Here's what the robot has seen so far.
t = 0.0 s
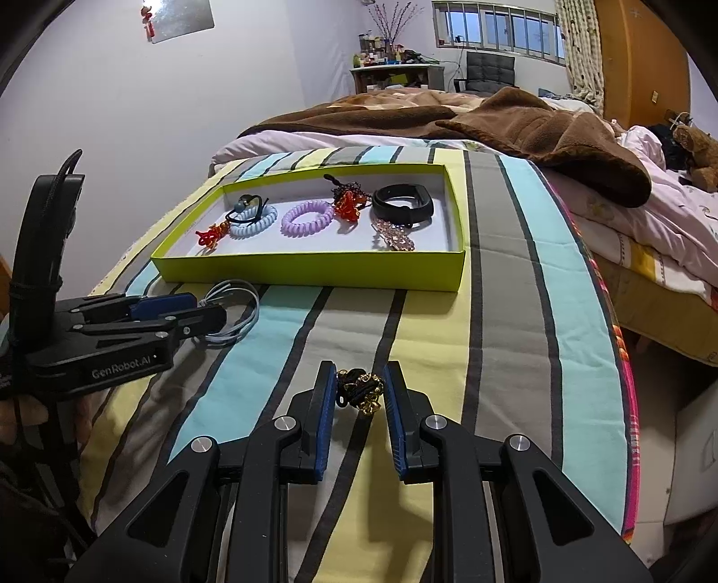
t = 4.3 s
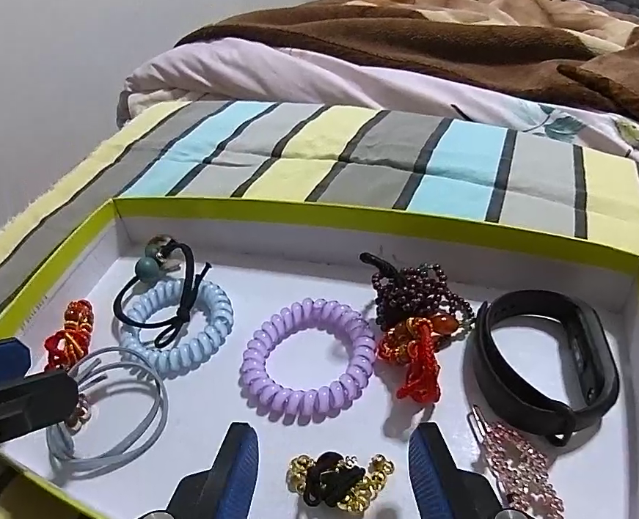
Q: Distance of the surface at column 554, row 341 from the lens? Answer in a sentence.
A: It's about 16.8 cm away.
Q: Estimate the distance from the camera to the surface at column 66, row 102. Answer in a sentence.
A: The depth is 112.4 cm.
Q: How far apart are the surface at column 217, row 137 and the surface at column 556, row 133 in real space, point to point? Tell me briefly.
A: Roughly 33.2 cm.
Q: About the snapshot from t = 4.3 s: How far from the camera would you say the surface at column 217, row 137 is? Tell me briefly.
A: 35.3 cm, roughly.
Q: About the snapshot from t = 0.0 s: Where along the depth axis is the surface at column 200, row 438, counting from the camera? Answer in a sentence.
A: I'd say 6.4 cm.
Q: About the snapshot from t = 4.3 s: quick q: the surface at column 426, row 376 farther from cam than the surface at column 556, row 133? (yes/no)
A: no
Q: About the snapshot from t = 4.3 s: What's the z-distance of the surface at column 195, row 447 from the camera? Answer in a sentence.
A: The depth is 15.3 cm.
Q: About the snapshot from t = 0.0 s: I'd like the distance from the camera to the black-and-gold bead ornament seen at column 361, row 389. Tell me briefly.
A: Approximately 12.6 cm.
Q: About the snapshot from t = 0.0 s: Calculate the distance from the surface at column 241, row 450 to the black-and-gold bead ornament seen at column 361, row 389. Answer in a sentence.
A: My estimate is 6.8 cm.
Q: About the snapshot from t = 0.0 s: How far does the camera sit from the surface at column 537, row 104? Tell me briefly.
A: 48.5 cm, roughly.
